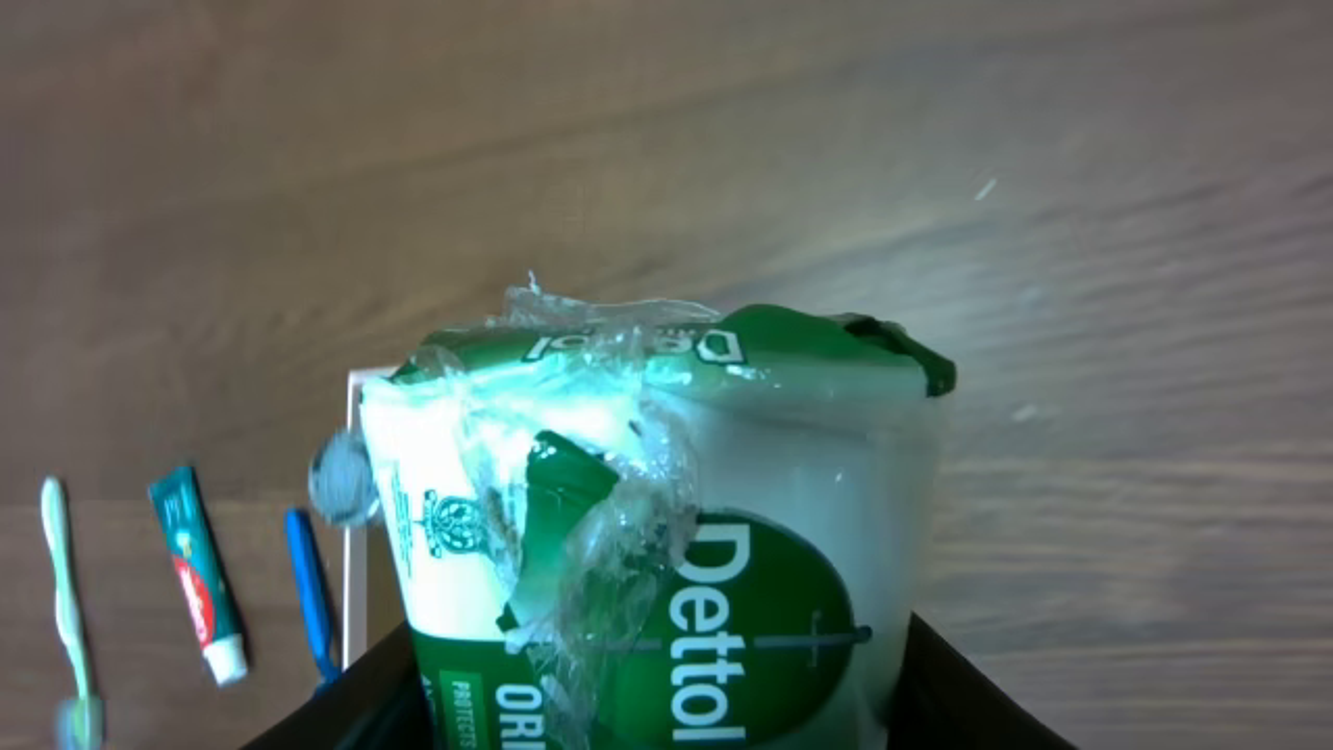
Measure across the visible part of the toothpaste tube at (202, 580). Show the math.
True span: about 14.5 cm
Opposite edges: (168, 476), (236, 680)
Apparent span = sqrt((236 - 168)^2 + (680 - 476)^2) = 215 px
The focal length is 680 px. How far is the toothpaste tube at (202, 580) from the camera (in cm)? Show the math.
Depth = focal length * true span / apparent span = 680 * 14.5 / 215 = 45.9 cm
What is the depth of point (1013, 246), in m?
0.325
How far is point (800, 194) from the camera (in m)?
0.358
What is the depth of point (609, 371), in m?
0.063
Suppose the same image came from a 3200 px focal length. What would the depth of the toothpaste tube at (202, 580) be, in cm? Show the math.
Depth = focal length * true span / apparent span = 3200 * 14.5 / 215 = 215.8 cm
